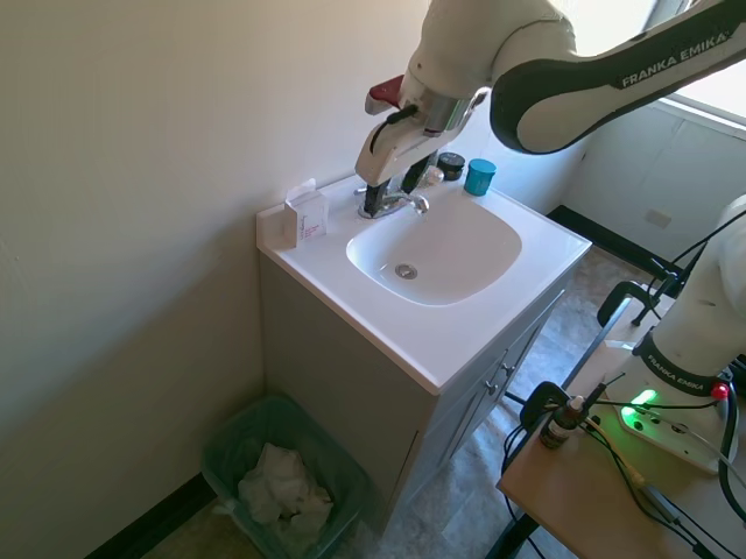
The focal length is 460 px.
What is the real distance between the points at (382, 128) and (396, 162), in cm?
6.7
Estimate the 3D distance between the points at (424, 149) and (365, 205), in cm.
12.2
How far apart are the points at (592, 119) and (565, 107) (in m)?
0.035
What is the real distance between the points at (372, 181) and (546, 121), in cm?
21.7
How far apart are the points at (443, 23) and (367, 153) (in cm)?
16.0
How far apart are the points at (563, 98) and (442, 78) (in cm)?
14.0
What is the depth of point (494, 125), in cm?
47.0
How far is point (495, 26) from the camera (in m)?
0.460
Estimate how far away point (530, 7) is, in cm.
46.3
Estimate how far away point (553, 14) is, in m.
0.475
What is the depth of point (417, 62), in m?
0.519
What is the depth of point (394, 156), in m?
0.573
